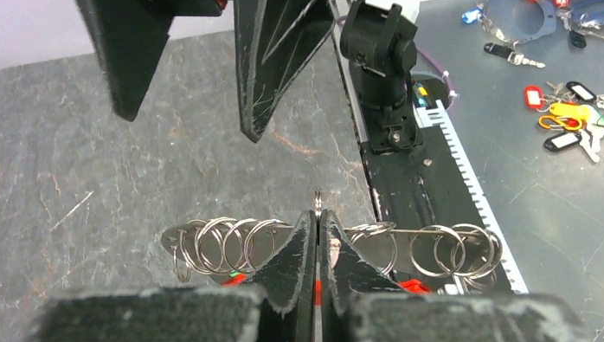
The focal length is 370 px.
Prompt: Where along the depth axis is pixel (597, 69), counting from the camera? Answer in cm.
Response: 52.6cm

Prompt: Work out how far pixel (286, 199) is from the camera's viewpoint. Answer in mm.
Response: 471mm

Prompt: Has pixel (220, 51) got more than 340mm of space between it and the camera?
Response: yes

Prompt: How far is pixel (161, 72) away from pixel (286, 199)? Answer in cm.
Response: 37.1cm

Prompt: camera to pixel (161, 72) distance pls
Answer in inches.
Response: 26.5in

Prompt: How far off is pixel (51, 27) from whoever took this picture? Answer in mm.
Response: 743mm

